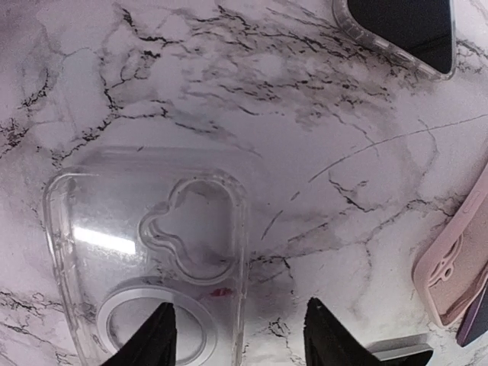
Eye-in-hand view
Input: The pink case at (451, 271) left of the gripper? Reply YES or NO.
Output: NO
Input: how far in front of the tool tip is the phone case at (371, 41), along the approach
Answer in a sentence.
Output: The forward offset of the phone case at (371, 41) from the gripper's fingertips along the gripper's pointing direction is 1.9 inches.
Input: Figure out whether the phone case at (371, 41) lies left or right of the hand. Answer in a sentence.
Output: To grasp the phone case at (371, 41), the jaws have to slide right.
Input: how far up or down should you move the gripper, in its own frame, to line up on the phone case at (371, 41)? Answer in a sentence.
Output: The up/down move of the end effector in its own frame that lines it up with the phone case at (371, 41) is 4.0 inches up.
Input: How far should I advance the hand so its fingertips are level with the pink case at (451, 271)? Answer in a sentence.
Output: To be level with the pink case at (451, 271), the gripper must still advance 0.8 inches.
